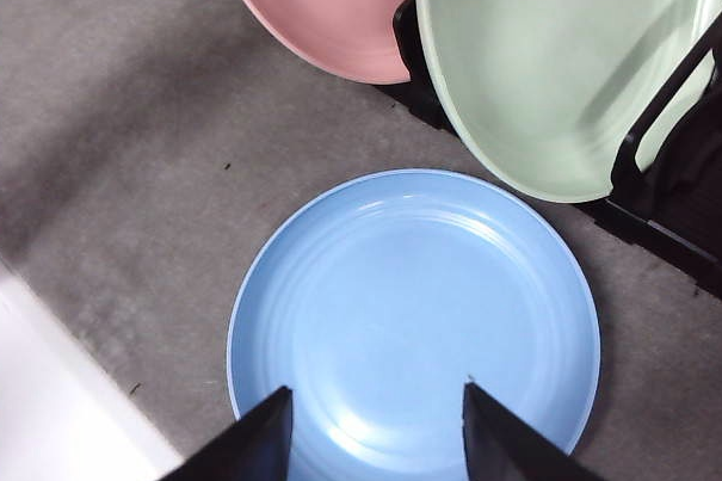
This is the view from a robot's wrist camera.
How much higher or lower than the tool line is the white strip at [49, 443], as seen by the wrist camera?
148 mm down.
How much higher or lower than the tool line is the green plate at [556, 86], as seen by the wrist camera?
61 mm up.
How far does the hand need to go straight ahead to be even with the blue plate at [413, 349]?
165 mm.
